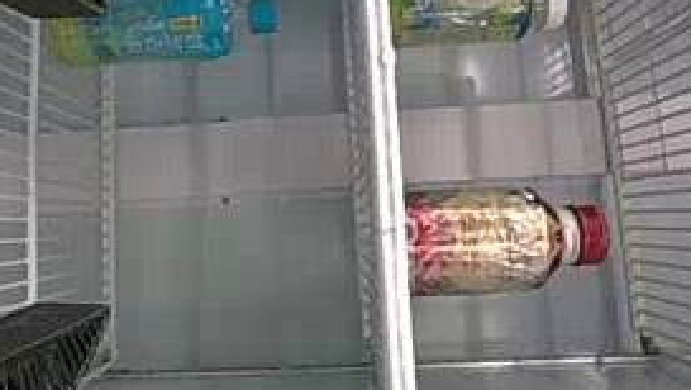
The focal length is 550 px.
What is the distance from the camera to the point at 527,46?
25.59 inches

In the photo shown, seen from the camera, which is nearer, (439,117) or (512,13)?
(512,13)

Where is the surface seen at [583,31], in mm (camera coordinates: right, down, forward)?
(276, -191, 649)

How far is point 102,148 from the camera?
60.4 cm

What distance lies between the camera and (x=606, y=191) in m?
0.627

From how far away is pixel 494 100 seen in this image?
0.642m

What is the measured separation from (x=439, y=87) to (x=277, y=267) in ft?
0.910

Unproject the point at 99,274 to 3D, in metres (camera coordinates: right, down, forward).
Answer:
(-0.278, 0.090, 0.607)

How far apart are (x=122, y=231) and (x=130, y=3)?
0.275 meters

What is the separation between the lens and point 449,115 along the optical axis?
620 mm

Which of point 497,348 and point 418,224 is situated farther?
point 497,348

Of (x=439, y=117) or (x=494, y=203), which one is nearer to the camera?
(x=494, y=203)

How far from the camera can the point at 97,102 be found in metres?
0.610

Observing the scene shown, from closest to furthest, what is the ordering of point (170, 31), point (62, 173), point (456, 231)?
point (456, 231) → point (170, 31) → point (62, 173)

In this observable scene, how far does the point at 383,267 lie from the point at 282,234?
1.163ft

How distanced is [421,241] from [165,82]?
435mm

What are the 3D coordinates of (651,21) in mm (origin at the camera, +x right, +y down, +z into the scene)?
(332, -190, 611)

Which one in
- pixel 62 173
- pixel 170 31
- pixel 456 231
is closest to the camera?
pixel 456 231

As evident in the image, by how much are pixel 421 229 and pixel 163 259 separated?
0.385 metres

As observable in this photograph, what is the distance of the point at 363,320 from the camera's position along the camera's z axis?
1.996ft

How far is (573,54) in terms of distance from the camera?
0.650 m

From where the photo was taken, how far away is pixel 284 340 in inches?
24.15

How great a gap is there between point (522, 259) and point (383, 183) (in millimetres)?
105
